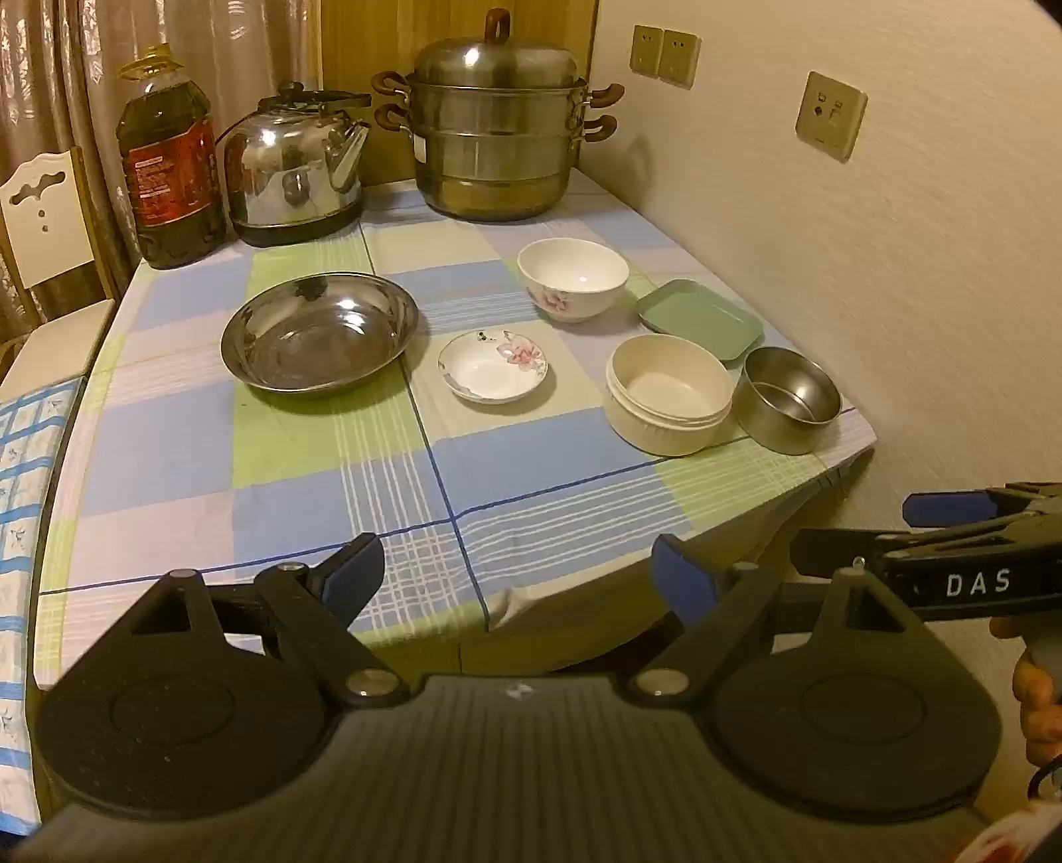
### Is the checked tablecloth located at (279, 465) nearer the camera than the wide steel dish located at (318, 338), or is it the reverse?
the checked tablecloth

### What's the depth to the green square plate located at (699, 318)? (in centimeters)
about 58.0 centimeters

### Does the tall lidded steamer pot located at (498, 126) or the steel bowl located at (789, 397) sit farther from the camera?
the tall lidded steamer pot

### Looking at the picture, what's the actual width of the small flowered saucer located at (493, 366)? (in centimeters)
about 10.5 centimeters

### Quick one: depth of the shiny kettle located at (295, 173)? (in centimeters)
about 61.6 centimeters

